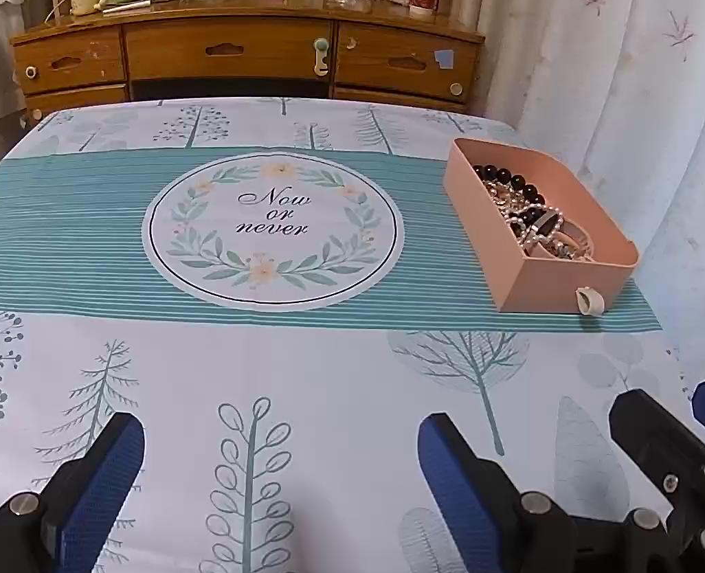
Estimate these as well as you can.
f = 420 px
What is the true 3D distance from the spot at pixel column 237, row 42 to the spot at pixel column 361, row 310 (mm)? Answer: Approximately 839 millimetres.
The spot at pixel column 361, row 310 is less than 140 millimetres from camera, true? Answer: no
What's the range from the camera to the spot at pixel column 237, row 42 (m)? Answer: I'd say 0.824 metres.
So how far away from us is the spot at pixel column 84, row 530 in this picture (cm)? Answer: The depth is 6.3 centimetres.
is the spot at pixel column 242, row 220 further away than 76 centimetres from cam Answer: no
